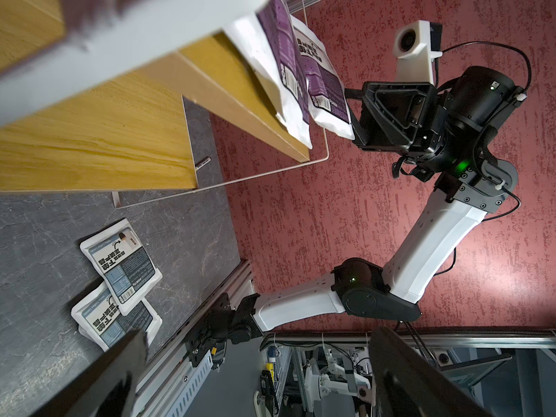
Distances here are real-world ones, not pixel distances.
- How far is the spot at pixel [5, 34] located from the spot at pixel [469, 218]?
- 52.4 cm
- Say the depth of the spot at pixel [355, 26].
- 69.4 cm
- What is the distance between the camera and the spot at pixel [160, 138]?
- 28.6 cm
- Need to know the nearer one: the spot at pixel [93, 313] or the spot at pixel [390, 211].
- The spot at pixel [93, 313]
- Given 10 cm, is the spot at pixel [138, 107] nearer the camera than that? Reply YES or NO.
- NO
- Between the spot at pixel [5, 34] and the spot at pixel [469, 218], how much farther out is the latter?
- 21.5 cm
